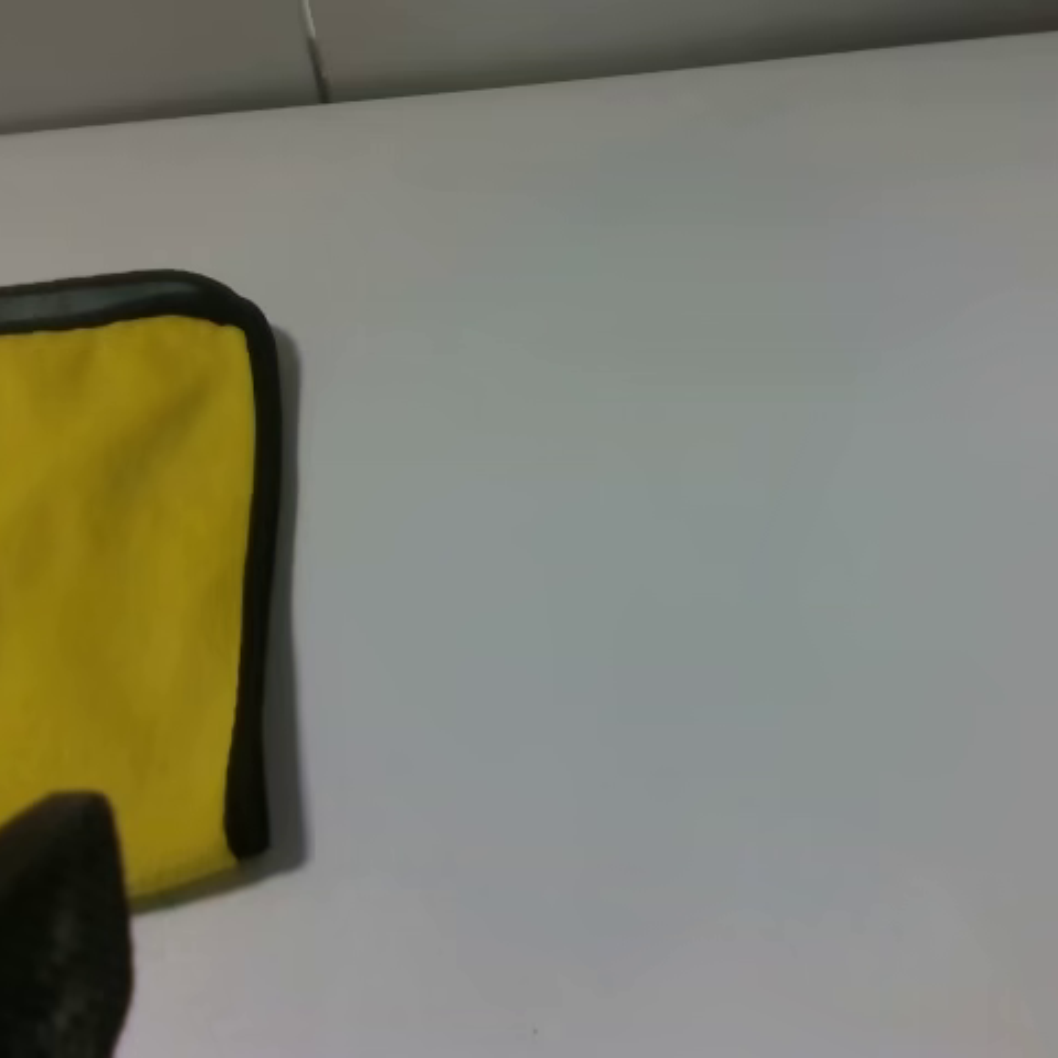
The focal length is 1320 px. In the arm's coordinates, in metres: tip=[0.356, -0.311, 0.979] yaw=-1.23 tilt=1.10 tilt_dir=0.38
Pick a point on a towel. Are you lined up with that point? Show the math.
Towel: pixel (69, 596)
Spot straight below the gripper: below the picture
Gap right in the picture ≈ -0.190 m
Gap up in the picture ≈ 0.215 m
Picture right, in the arm's axes = (cos(yaw), sin(yaw)) = (cos(-1.23), sin(-1.23)) = (0.334, -0.942)
Picture up, in the arm's axes = (-sin(yaw), cos(yaw)) = (0.942, 0.334)
Move = gap right × picture right + gap up × picture up = -0.190 × (0.334, -0.942) + 0.215 × (0.942, 0.334) = (0.139, 0.251) m
New position = tip + move = (0.356, -0.311) + (0.139, 0.251) = (0.495, -0.060) m
Distance to move = √(0.139² + 0.251²) = 0.287 m
Lined up (within 0.02 m)? 0.287 ≥ 0.02, so no
